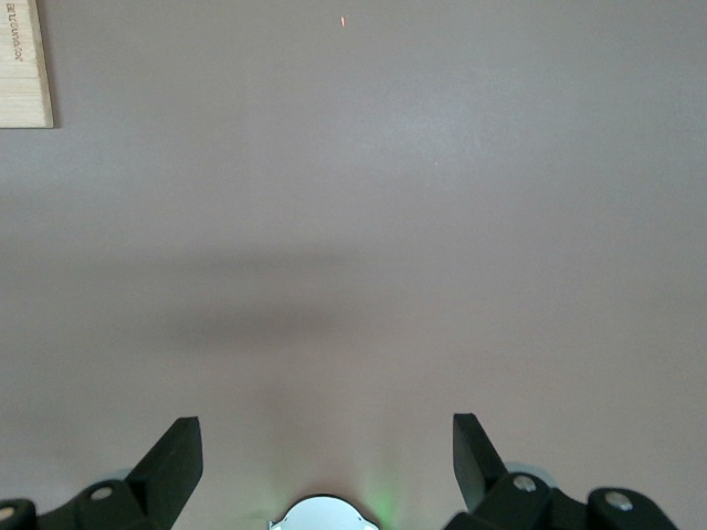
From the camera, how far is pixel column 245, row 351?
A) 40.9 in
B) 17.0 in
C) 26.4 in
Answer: C)
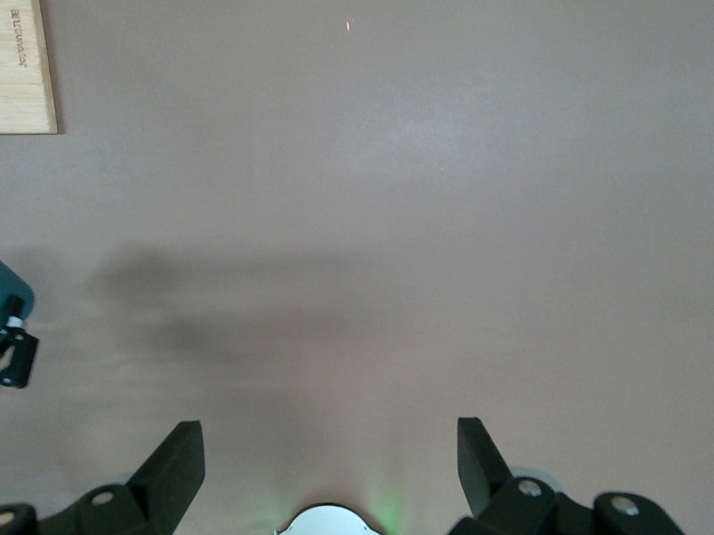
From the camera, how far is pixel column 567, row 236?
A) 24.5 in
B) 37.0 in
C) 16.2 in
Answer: A)
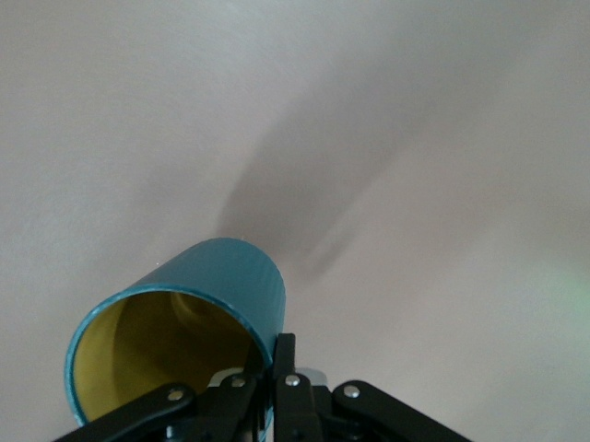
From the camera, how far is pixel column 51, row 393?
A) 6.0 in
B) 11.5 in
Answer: B)
